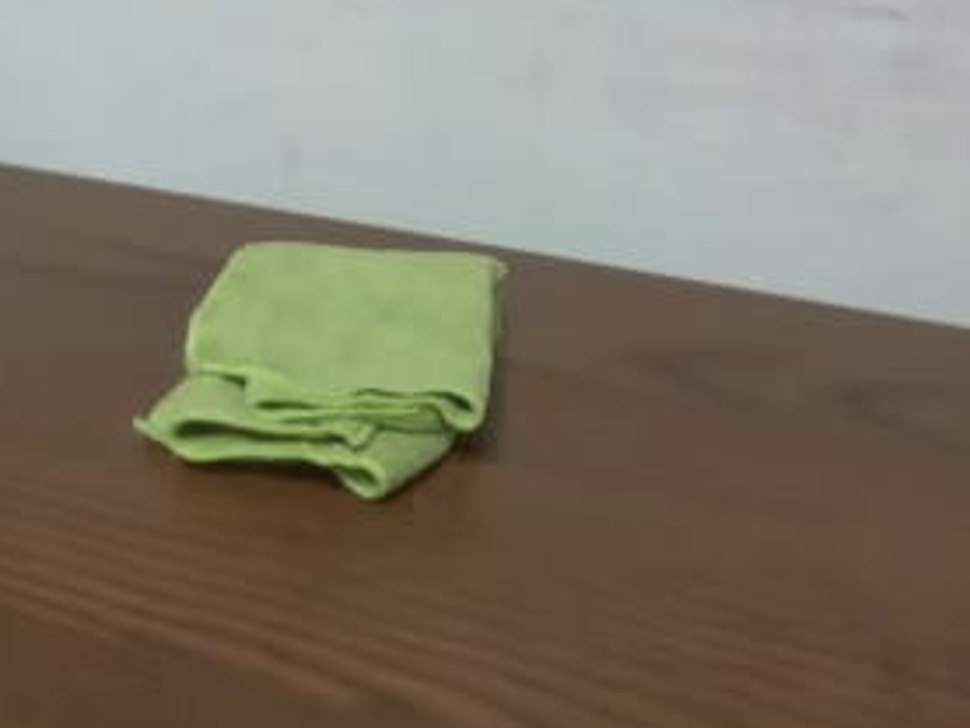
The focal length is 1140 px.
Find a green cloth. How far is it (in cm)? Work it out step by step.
Pixel: (341, 334)
Opposite edges: (187, 337), (488, 387)
Apparent span = sqrt((488 - 187)^2 + (387 - 337)^2) = 305 px
Actual span ≈ 11.8 cm
Distance = focal length * actual span / apparent span = 1140 * 11.8 / 305 = 44.1 cm
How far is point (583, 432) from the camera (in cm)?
47.4
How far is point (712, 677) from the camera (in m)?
0.355
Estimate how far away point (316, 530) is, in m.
0.407
